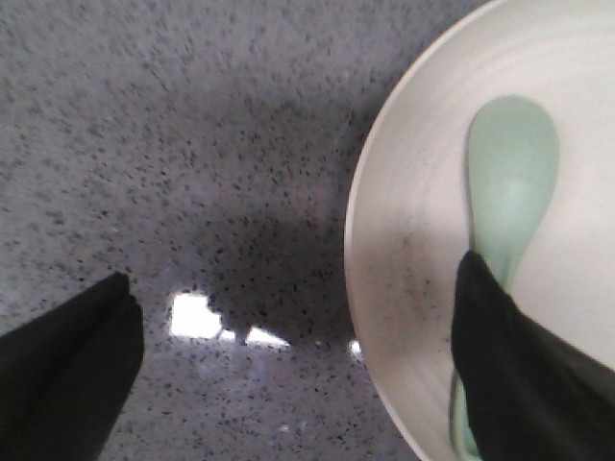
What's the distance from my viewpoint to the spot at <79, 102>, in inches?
~8.3 in

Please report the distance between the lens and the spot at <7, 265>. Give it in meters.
~0.207 m

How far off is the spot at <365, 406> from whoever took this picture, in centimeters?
~19.8 cm

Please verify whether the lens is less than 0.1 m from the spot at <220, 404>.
no

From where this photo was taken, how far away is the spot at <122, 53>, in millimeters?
~213 mm

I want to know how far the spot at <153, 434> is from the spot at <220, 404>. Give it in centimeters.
~3.1 cm

